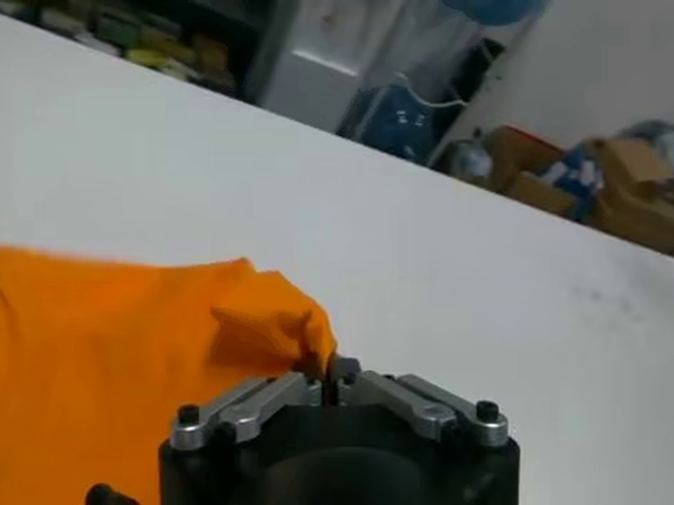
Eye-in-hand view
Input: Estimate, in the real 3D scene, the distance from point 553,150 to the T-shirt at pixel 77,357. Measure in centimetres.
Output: approximately 236 cm
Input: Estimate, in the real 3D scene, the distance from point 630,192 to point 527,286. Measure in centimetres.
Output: approximately 186 cm
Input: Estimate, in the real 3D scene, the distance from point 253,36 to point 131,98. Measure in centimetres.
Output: approximately 121 cm
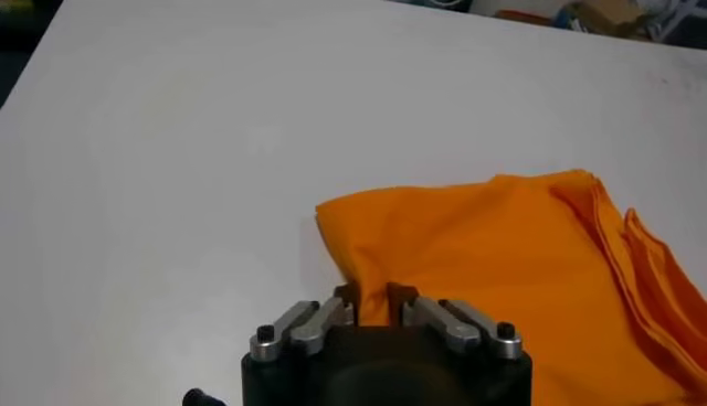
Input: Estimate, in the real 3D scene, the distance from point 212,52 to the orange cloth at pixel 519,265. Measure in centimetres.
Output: approximately 34 cm
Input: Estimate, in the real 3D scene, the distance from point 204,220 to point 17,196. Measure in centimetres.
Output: approximately 11 cm
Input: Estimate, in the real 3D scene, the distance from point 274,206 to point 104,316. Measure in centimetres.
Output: approximately 12 cm
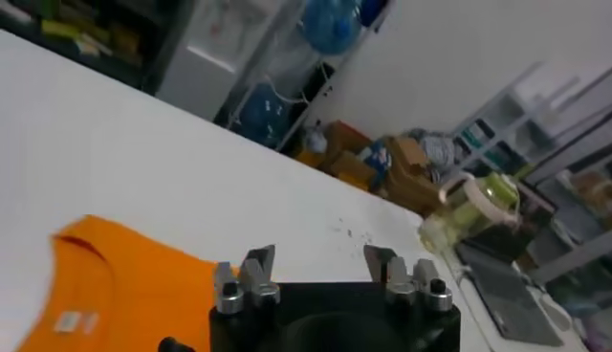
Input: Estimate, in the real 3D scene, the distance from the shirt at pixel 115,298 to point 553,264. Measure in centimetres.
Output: approximately 265 cm
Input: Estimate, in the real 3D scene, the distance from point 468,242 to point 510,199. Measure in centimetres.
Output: approximately 27 cm
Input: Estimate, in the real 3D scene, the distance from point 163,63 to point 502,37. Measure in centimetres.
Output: approximately 207 cm
